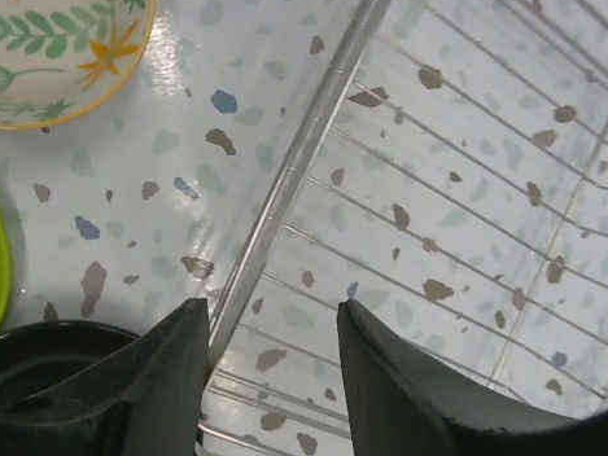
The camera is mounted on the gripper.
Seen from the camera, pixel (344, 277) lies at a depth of 329 mm.
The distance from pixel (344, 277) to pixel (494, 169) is 131 mm.
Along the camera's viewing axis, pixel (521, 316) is 381 mm out.
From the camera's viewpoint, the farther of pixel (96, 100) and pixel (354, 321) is pixel (96, 100).
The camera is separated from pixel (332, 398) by 335 mm.
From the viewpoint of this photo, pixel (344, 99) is 316 mm away.
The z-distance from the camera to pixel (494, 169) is 359 mm.
